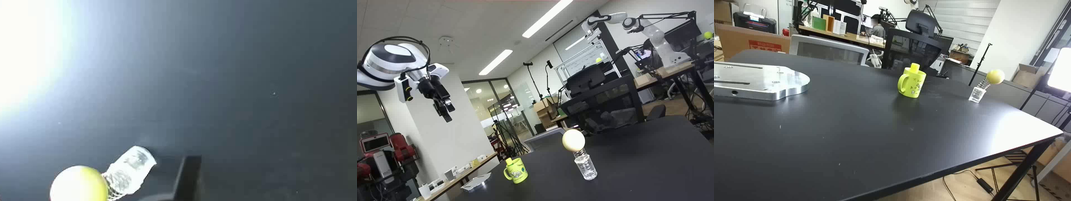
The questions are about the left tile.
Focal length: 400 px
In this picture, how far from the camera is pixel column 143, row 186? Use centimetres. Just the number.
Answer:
72
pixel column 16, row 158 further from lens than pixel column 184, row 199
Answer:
yes
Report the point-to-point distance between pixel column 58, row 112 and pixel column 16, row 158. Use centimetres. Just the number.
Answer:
15
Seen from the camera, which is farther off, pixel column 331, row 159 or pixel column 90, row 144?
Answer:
pixel column 90, row 144
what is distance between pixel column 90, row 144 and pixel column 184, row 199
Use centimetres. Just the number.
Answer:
62
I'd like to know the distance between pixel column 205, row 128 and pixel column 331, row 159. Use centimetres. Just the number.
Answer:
21
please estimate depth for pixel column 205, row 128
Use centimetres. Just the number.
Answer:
64
